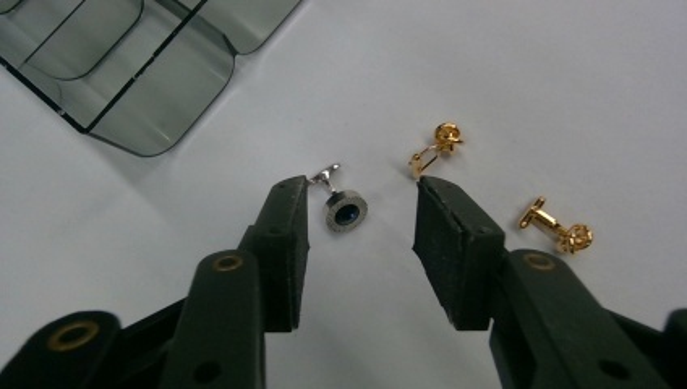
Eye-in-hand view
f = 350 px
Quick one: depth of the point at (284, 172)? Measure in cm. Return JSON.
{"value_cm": 15.7}
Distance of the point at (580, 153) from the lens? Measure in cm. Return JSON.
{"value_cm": 15.0}
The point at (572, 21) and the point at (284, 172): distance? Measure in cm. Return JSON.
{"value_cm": 15.0}
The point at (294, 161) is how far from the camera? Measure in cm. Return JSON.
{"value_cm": 15.8}
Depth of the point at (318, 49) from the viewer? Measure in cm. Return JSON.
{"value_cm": 16.7}
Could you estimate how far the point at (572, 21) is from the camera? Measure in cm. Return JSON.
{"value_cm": 16.1}
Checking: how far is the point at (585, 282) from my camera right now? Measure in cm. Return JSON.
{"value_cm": 14.0}
